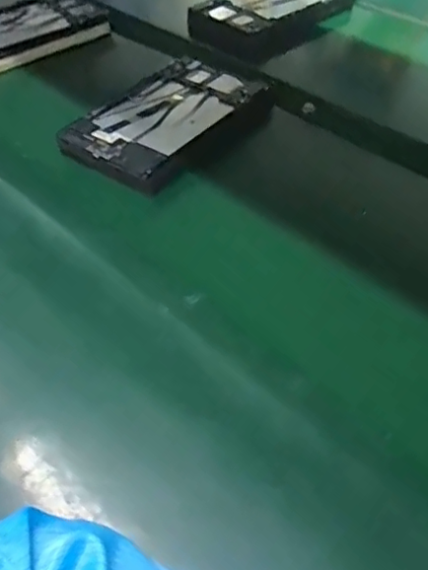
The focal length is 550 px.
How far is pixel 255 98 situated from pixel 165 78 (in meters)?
0.13

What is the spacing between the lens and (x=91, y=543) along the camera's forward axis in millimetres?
281

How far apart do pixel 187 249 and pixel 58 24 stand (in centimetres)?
42.2

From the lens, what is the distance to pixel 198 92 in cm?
72.5

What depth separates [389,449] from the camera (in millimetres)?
910

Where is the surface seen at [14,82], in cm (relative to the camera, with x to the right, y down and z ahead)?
(-29.8, -30.2, 85.1)

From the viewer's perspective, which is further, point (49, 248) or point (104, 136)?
point (49, 248)

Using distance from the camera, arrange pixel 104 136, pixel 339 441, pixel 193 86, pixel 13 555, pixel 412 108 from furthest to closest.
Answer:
pixel 412 108
pixel 339 441
pixel 193 86
pixel 104 136
pixel 13 555

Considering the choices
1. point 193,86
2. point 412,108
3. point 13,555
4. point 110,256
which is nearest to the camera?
point 13,555

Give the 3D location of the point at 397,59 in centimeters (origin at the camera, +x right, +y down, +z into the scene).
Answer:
(47.8, -58.5, 144.4)

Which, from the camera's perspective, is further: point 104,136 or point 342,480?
point 342,480

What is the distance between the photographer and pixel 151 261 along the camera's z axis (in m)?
0.87

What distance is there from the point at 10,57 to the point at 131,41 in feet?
0.68

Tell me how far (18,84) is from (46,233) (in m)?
0.25

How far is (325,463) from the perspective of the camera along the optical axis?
3.054 ft

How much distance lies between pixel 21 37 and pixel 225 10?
1.063ft

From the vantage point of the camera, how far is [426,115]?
1.44 metres

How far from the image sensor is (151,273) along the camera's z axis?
873mm

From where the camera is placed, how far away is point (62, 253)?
795 mm

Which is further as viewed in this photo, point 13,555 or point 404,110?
point 404,110

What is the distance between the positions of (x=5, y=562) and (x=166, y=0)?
2114mm

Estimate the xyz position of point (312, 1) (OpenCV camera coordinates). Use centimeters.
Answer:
(16.1, -46.3, 91.6)

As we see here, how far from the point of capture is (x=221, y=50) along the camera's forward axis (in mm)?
877
